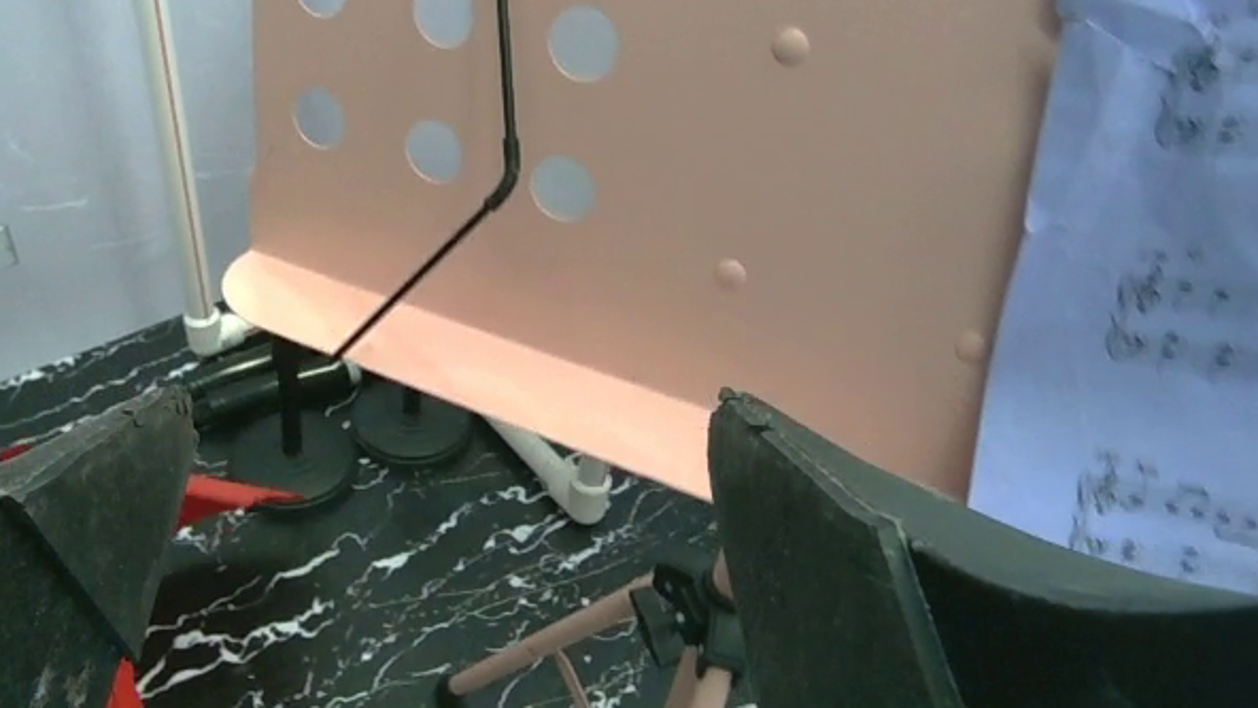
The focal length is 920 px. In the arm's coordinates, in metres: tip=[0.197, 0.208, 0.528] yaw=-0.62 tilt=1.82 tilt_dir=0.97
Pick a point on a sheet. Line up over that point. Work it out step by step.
Sheet: pixel (1188, 396)
Spot straight below the gripper: below the image
Gap right in the image ~ 0.173 m
Gap up in the image ~ 0.047 m
Image right, in the arm's axes = (cos(yaw), sin(yaw)) = (cos(-0.62), sin(-0.62)) = (0.814, -0.581)
Image up, in the arm's axes = (-sin(yaw), cos(yaw)) = (0.581, 0.814)
Move = gap right * image right + gap up * image up = 0.173 * (0.814, -0.581) + 0.047 * (0.581, 0.814) = (0.168, -0.062) m
Goal = tip + move = (0.197, 0.208) + (0.168, -0.062) = (0.365, 0.146) m
Length of the move = sqrt(0.168**2 + (-0.062)**2) = 0.179 m
Lined up before moving (within 0.02 m)? 0.179 >= 0.02, so no
